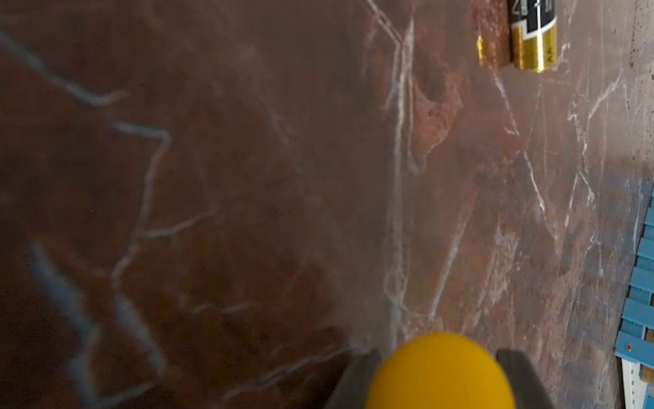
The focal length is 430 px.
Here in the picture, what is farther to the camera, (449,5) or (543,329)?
(543,329)

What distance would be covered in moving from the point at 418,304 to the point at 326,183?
0.050 m

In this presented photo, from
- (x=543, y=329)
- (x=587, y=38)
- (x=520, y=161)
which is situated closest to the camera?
(x=520, y=161)

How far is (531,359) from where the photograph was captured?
203mm

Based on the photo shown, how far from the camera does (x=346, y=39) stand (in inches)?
3.14

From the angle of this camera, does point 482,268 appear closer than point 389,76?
No

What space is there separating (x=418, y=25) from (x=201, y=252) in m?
0.062

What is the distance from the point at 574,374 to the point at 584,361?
0.025 meters

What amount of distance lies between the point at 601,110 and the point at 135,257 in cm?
25.2

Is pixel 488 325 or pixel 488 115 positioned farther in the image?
pixel 488 325

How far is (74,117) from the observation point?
5.7cm

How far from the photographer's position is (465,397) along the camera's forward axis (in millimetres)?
67

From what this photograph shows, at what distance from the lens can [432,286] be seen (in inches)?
4.79

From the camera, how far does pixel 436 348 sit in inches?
2.89

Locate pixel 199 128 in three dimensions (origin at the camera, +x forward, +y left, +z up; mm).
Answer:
(66, 17, 10)

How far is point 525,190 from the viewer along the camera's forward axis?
0.159 metres

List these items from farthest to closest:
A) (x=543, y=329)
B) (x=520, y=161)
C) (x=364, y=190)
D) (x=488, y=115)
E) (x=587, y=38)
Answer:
(x=543, y=329), (x=587, y=38), (x=520, y=161), (x=488, y=115), (x=364, y=190)

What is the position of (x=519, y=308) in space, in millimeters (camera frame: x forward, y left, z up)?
(177, -81, -42)

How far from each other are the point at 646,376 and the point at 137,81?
59.9 centimetres

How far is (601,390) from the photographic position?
1.260ft

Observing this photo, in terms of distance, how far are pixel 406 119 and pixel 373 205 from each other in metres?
0.020

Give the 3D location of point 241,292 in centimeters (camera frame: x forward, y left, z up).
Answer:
(7.8, 1.2, -1.3)

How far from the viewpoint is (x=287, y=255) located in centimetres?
8.3
